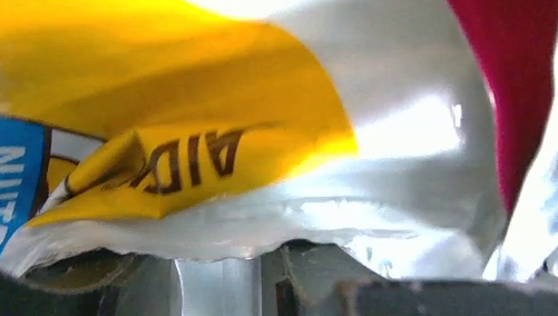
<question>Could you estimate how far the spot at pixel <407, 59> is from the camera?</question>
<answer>4.2 inches</answer>
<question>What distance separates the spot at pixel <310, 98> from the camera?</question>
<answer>4.1 inches</answer>
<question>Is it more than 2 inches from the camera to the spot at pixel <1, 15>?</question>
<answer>yes</answer>
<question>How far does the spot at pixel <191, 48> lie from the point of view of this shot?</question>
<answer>3.9 inches</answer>
